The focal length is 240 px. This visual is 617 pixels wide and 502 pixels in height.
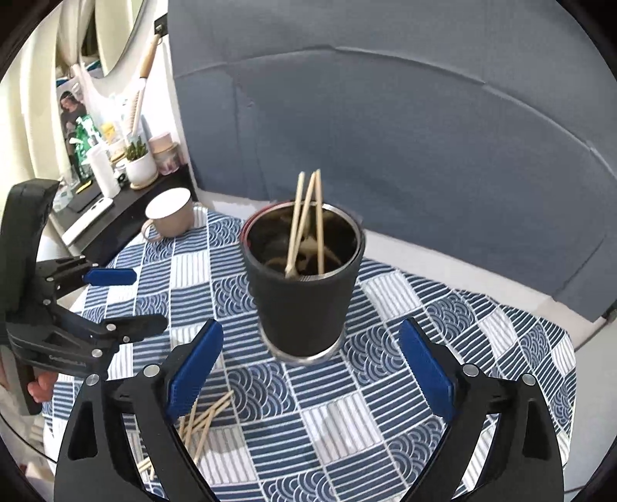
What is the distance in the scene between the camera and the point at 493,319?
299 mm

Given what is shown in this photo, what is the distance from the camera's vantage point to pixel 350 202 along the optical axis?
1.365ft

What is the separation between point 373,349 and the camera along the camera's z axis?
0.289 meters

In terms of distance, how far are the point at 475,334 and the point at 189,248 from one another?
52.0 cm

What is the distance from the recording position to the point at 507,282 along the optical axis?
1.161 ft

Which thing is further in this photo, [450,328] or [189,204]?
[189,204]

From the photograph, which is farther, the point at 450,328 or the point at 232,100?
the point at 232,100

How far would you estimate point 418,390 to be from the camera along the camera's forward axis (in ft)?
0.804

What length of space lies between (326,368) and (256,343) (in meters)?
0.097

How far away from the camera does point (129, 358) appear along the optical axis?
255 millimetres

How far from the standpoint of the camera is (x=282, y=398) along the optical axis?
24.5 centimetres

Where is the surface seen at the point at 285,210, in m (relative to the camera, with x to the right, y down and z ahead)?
(-0.022, -0.046, 0.234)

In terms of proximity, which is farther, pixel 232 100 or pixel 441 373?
pixel 232 100

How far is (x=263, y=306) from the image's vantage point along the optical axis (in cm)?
21.5

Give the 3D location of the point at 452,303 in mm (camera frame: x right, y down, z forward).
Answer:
(236, 77, 331)

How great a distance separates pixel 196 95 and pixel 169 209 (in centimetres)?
25.1

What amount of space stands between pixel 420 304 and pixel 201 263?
0.370 metres

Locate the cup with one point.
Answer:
[304, 296]
